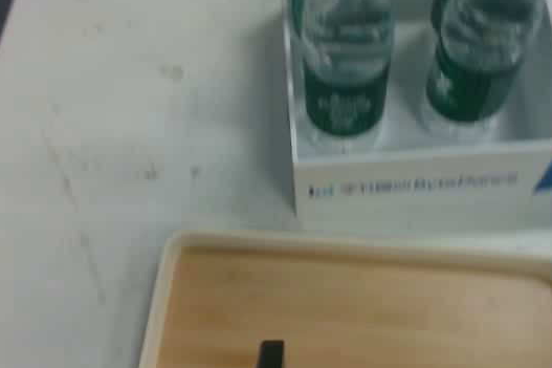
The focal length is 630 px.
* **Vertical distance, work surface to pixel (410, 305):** 0 mm
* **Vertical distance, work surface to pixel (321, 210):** 19 mm
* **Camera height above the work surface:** 447 mm
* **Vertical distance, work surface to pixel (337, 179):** 63 mm
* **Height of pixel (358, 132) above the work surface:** 51 mm
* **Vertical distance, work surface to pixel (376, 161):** 80 mm
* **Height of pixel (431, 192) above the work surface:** 30 mm
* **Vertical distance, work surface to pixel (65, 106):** 0 mm
